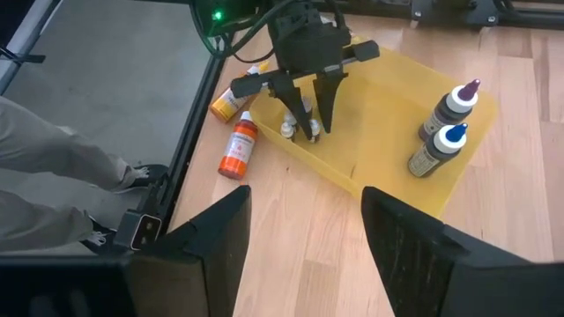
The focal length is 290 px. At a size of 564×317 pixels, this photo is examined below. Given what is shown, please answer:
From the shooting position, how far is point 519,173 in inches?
14.35

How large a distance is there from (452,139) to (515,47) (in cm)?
27.9

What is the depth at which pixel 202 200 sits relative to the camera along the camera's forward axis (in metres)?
0.40

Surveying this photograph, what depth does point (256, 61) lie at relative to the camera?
0.41 m

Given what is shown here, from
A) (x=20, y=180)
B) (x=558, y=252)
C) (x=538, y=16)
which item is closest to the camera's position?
(x=558, y=252)

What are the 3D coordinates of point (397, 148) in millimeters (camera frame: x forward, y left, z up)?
(394, -160, 12)

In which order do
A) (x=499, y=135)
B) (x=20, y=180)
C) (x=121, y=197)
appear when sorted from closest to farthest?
(x=499, y=135), (x=121, y=197), (x=20, y=180)

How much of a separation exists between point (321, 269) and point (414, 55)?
353 mm

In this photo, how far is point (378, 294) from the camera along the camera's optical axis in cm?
33.1

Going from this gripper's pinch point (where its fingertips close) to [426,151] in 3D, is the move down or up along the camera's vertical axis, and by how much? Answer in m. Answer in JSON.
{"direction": "up", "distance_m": 0.025}

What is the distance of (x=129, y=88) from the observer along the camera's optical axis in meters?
1.57

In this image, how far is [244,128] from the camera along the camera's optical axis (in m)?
0.40

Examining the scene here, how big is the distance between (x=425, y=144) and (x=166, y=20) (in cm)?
185.9

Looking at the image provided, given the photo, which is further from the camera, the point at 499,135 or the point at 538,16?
the point at 538,16

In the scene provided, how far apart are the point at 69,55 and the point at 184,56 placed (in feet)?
2.51

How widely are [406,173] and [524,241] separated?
0.496 feet

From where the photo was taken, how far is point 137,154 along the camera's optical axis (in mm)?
1408

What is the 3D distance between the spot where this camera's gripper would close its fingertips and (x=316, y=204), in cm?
27.5

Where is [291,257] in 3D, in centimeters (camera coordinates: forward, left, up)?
(35.7, -1.3, -12.6)

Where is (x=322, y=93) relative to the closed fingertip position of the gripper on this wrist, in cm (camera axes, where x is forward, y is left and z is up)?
(24.5, -4.0, 9.7)

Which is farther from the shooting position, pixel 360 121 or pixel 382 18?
pixel 382 18

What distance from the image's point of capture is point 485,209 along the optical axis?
1.158 feet

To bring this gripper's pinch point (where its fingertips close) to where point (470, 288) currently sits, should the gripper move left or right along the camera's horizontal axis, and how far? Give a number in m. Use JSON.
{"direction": "right", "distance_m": 0.026}

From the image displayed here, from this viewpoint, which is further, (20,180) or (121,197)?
(20,180)

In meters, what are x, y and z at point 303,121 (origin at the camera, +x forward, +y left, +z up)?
(0.357, -0.028, 0.045)

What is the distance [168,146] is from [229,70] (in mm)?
1039

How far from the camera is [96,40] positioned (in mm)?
1746
